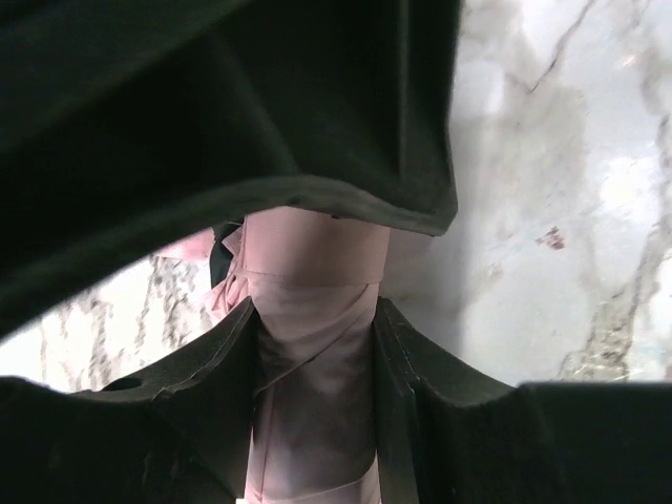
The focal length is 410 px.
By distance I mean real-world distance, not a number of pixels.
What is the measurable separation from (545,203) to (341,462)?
0.106 meters

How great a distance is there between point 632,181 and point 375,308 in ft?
0.296

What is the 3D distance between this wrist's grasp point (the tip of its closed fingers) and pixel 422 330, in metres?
0.038

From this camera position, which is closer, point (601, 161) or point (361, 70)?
point (361, 70)

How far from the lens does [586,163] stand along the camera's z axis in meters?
0.132

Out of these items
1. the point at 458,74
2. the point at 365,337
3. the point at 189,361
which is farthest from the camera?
the point at 458,74

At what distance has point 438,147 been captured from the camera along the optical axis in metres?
0.106

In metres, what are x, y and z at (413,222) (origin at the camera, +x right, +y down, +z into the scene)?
(0.018, -0.009, 0.101)

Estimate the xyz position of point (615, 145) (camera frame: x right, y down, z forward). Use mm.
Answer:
(88, -35, 129)

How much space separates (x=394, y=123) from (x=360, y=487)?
109 mm

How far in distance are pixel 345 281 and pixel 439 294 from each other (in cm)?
4.7

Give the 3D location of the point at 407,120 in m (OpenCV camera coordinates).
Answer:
(0.015, -0.030, 0.090)

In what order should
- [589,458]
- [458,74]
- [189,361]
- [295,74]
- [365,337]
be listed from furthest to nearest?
[458,74]
[365,337]
[189,361]
[295,74]
[589,458]

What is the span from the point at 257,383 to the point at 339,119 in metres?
0.086

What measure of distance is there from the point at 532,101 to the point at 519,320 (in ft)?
0.243

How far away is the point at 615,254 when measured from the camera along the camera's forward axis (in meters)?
0.130

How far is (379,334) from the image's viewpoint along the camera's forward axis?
115 millimetres

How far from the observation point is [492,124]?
141 millimetres

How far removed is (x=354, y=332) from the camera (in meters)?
0.120

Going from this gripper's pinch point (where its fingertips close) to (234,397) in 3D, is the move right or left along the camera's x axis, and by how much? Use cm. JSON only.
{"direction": "left", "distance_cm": 2.0}

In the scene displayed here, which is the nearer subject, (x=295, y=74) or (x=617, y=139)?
(x=295, y=74)

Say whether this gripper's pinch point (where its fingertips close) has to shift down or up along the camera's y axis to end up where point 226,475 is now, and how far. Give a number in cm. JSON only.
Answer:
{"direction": "down", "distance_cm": 3.2}

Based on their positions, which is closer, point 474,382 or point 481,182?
point 474,382

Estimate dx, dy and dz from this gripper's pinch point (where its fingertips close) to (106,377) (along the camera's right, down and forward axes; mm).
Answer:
(-111, 42, 56)

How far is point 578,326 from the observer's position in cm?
13.4

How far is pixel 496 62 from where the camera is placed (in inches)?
5.51

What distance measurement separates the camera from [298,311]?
119 millimetres
